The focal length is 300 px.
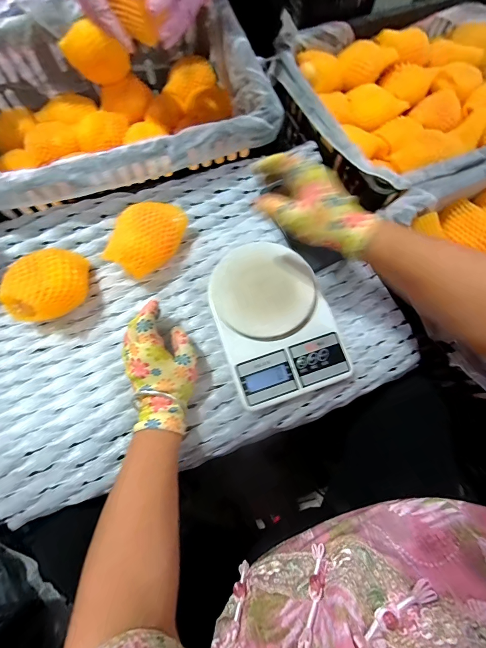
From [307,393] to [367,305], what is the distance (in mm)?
153

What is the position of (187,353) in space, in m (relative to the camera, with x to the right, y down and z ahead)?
(-0.067, 0.035, 0.364)

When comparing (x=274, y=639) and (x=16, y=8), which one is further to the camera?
(x=16, y=8)

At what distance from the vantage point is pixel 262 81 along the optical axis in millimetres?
472

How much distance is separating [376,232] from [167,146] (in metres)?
0.322

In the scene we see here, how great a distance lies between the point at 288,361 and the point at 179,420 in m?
0.152

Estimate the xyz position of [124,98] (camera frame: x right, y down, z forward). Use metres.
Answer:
(-0.239, -0.454, 0.608)

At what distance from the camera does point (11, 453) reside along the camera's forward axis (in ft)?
1.144

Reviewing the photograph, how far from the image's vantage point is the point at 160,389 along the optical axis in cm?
34.5

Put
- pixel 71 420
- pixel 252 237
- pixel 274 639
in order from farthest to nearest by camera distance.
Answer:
pixel 252 237
pixel 71 420
pixel 274 639

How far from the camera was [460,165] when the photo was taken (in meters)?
0.459

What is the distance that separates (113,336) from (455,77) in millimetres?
768

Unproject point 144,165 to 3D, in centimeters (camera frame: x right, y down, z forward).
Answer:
(-15.2, -24.5, 46.6)

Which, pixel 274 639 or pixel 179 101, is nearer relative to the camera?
pixel 274 639

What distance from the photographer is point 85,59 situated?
54.4 centimetres

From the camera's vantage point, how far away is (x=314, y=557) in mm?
264

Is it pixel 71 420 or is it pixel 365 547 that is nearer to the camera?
pixel 365 547

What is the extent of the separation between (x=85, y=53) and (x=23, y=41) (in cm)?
9.8

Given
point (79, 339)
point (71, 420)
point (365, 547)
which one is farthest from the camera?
point (79, 339)

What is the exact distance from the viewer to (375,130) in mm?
543

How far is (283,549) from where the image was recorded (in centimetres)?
28.6

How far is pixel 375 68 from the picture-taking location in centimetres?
53.9

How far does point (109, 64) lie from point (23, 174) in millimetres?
330
